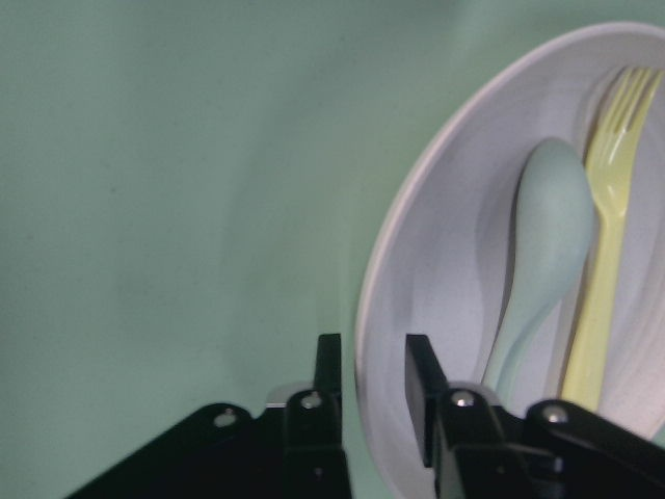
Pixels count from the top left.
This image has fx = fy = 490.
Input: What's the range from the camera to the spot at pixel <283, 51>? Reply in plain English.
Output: Depth: 14 cm.
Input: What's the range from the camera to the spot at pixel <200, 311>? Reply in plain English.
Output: Depth: 15 cm.
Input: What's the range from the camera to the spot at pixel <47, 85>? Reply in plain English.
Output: Depth: 12 cm.
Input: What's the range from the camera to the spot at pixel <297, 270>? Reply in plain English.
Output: Depth: 16 cm.
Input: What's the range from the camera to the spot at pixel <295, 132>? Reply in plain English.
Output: Depth: 15 cm.
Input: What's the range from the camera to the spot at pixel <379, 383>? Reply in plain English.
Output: Depth: 18 cm.
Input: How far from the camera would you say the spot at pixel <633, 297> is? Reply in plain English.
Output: I'd estimate 24 cm.
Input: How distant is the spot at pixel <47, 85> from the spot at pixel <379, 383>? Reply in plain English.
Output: Close to 14 cm.
